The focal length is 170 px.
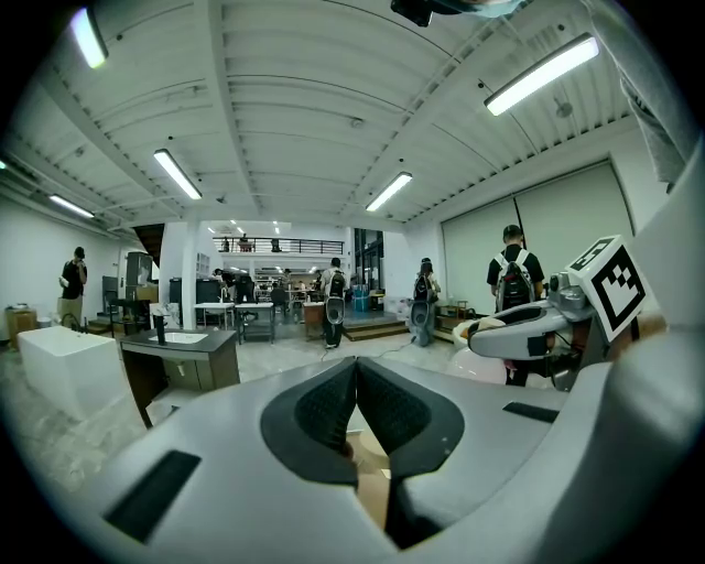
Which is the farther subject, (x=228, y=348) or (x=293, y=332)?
(x=293, y=332)

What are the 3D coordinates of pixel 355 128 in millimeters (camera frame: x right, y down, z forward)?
(47, -1729, 1530)

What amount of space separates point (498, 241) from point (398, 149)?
2404mm

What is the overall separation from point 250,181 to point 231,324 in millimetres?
2871

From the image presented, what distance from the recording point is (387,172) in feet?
7.799

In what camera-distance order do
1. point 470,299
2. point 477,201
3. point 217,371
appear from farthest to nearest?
point 470,299 → point 477,201 → point 217,371

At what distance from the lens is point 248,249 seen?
5.220 m

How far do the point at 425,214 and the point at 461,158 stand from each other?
1.922m

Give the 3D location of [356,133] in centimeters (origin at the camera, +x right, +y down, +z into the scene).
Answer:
(6.1, -172.0, 161.0)

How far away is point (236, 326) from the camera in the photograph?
307.1 centimetres

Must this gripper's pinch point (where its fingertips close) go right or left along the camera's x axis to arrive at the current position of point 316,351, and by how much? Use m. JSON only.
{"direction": "left", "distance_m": 0.609}

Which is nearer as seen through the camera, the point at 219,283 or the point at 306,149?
the point at 306,149

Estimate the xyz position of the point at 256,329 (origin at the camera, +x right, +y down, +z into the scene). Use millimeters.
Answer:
(-2045, 1138, 3180)

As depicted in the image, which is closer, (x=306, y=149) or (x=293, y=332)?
(x=306, y=149)

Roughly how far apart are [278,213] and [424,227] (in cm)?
356.0

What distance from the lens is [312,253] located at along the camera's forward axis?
564.8cm

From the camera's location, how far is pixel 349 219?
404.5 centimetres

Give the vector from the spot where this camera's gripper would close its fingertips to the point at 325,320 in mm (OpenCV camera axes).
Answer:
(-462, 703, 2727)

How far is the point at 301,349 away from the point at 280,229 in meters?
4.340

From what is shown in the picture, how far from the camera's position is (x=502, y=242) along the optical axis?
2.324 meters

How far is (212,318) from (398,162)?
4663 mm

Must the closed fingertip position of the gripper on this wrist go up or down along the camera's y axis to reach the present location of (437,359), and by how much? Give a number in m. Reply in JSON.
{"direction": "down", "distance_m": 1.182}

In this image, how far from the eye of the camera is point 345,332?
3662 millimetres

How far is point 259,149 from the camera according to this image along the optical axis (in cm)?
168.3

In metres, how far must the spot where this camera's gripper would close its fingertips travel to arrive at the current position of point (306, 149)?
2.519

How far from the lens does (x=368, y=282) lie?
5704 millimetres

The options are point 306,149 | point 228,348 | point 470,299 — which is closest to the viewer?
point 228,348
